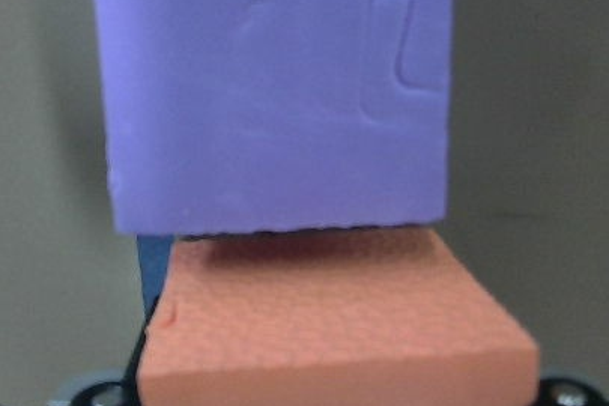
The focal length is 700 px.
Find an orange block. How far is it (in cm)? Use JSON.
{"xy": [330, 376], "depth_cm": 10.6}
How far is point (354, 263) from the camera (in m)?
0.139
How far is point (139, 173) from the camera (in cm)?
11.7
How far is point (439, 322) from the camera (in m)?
0.115
